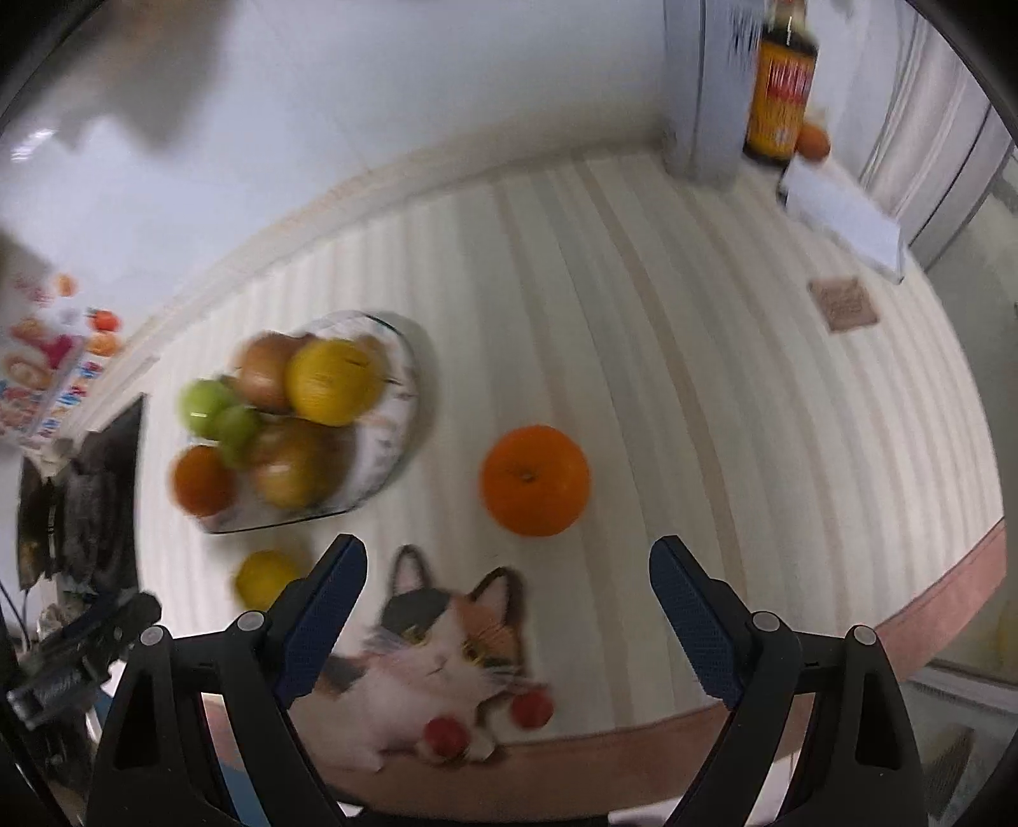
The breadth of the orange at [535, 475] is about 60 millimetres.
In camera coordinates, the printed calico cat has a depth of 232 millimetres.
